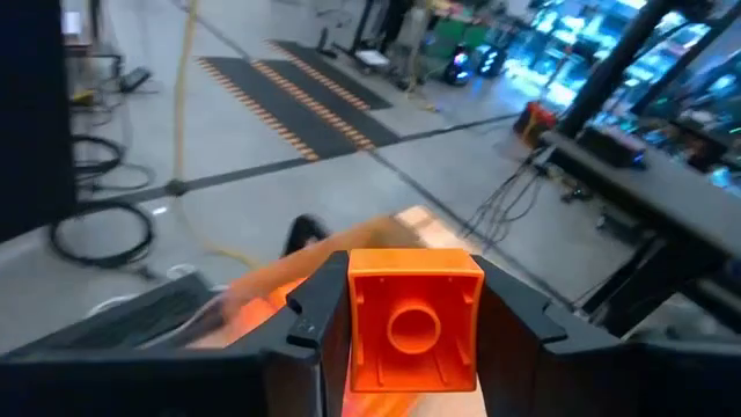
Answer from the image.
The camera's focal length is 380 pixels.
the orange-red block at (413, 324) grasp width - 3.0cm.
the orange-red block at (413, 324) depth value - 8.7cm.
